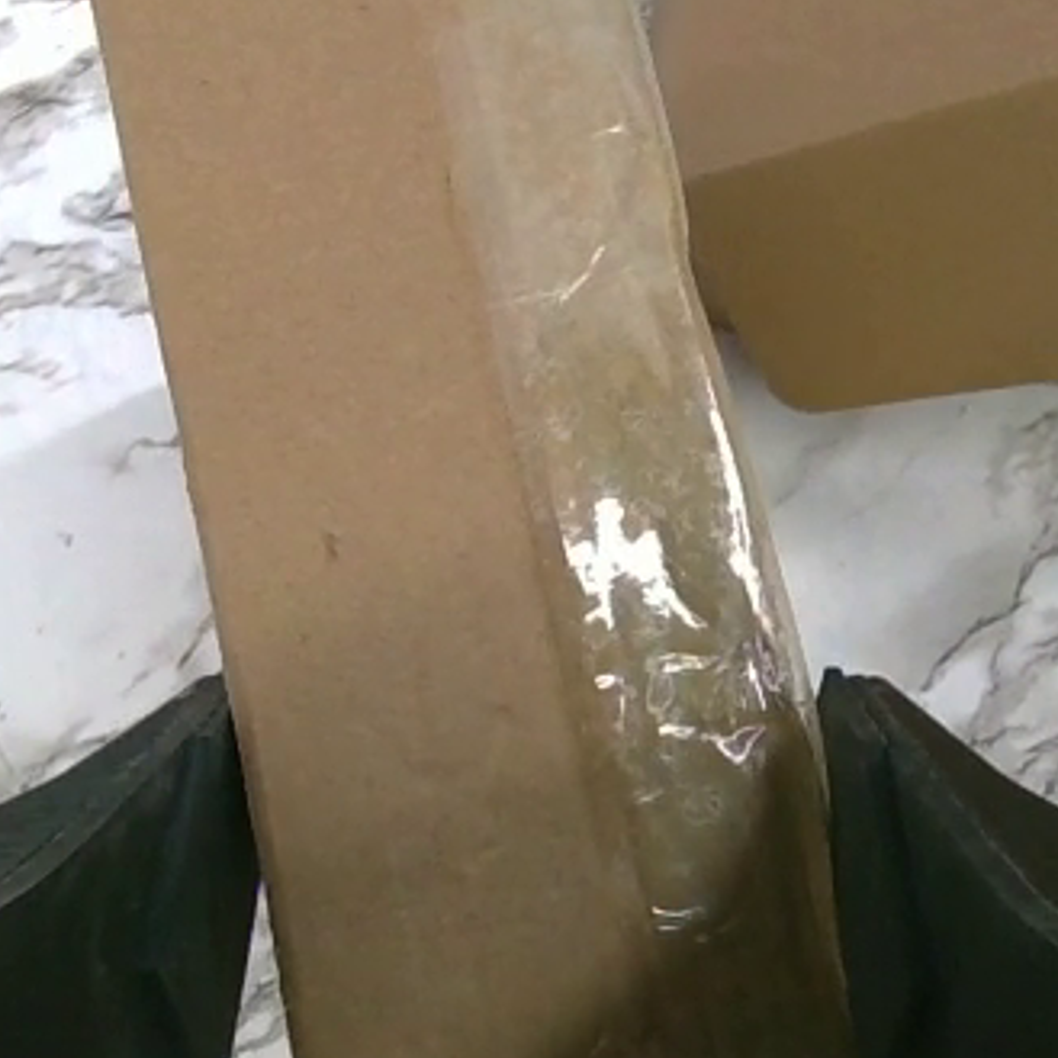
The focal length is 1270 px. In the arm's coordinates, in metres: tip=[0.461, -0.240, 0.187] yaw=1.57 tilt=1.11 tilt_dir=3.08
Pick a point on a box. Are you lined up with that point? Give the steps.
Box: at (519, 686)
Where the gripper would land, going straight down: (548, 708)
Offset right in the image ≈ -0.005 m
Offset up in the image ≈ 0.000 m
Image right, in the arm's axes = (cos(yaw), sin(yaw)) = (cos(1.57), sin(1.57)) = (0.001, 1.000)
Image up, in the arm's axes = (-sin(yaw), cos(yaw)) = (-1.000, 0.001)
Move = offset right × image right + offset up × image up = -0.005 × (0.001, 1.000) + 0.000 × (-1.000, 0.001) = (0.000, -0.005) m
Goal = tip + move = (0.461, -0.240) + (0.000, -0.005) = (0.461, -0.245) m
Length of the move = √(0.000² + (-0.005)²) = 0.005 m
Lined up (within 0.02 m)? 0.005 < 0.02, so yes
